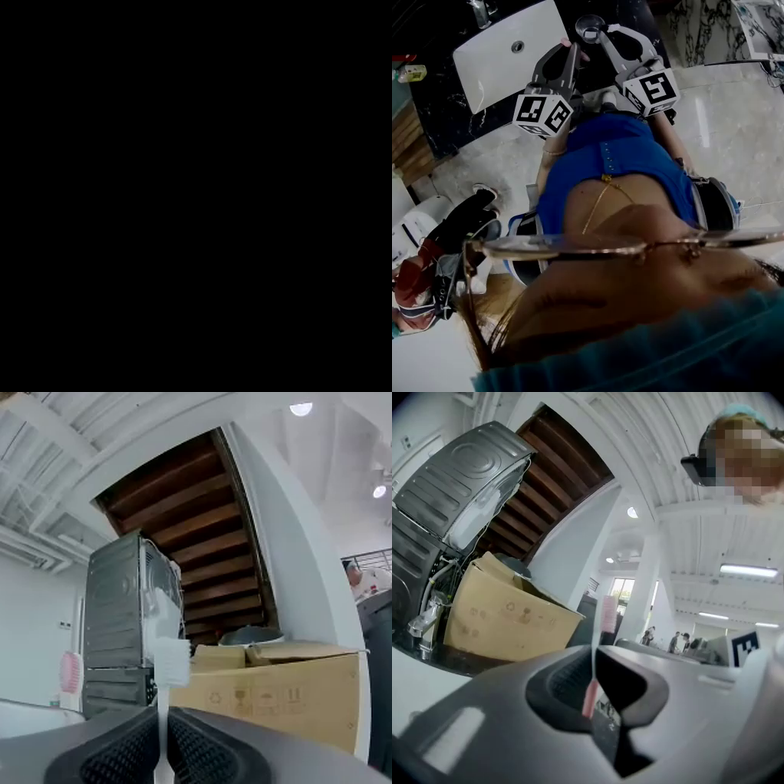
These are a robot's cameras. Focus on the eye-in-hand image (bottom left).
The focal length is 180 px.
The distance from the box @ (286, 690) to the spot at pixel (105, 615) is 99.7 cm.
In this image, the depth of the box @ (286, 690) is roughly 36.5 cm.
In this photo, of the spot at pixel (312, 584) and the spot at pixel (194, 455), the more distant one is the spot at pixel (194, 455).
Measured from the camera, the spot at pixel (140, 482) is 165.0 cm away.
